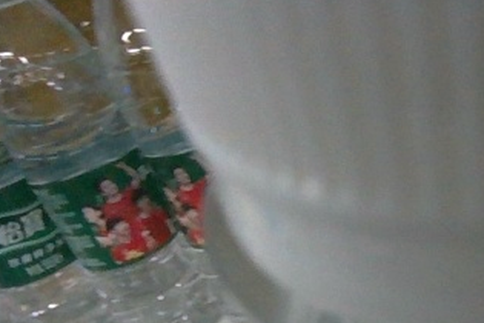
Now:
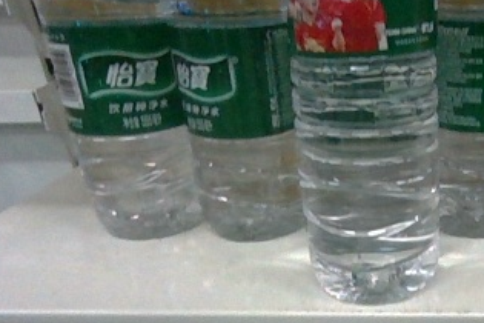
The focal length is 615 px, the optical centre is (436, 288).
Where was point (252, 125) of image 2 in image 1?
out of view
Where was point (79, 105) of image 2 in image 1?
out of view
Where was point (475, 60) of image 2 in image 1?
[68, 214]
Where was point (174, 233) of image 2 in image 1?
out of view
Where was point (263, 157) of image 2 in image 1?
out of view
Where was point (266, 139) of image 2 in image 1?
out of view
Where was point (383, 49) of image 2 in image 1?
out of view
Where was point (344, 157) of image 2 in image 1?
out of view
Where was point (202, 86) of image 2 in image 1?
out of view
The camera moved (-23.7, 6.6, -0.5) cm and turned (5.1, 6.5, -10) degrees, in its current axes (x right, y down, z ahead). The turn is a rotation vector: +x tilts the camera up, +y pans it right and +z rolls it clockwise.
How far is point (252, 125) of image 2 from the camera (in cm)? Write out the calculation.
In image 1: out of view, so can't triangulate
Depth ≈ 31.7 cm
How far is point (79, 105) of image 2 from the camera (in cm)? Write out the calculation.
In image 1: out of view, so can't triangulate
Depth ≈ 31.5 cm
